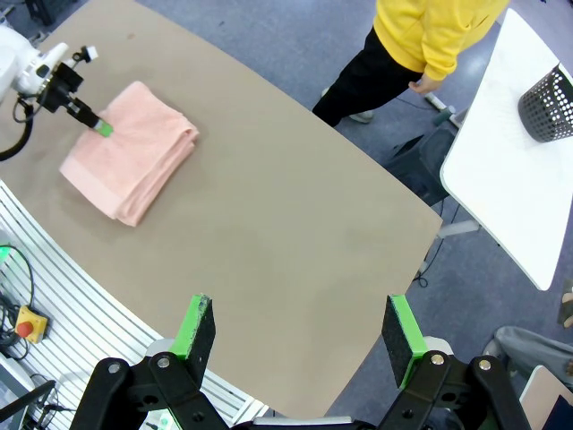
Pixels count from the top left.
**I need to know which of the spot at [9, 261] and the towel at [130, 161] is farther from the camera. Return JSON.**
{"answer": "spot at [9, 261]"}

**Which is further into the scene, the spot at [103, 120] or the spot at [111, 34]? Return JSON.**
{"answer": "spot at [111, 34]"}

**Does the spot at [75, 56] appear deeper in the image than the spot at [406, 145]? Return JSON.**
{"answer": false}

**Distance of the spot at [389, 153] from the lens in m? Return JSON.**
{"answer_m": 1.777}

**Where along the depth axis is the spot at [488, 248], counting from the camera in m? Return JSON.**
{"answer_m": 1.811}

